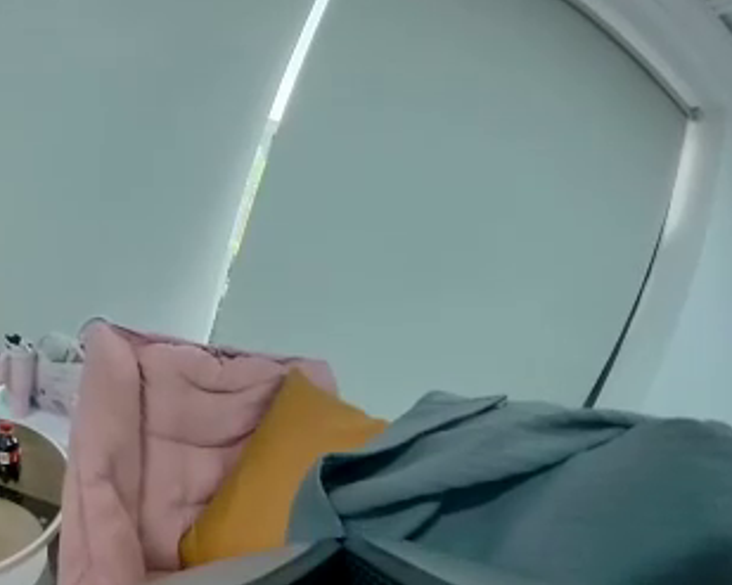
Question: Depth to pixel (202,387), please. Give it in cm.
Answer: ~75.4 centimetres

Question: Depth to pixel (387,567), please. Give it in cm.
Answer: ~7.5 centimetres

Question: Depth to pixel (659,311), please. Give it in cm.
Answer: ~156.9 centimetres

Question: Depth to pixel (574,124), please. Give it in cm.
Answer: ~138.6 centimetres

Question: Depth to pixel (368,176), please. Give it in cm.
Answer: ~116.0 centimetres

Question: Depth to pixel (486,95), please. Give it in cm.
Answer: ~124.8 centimetres

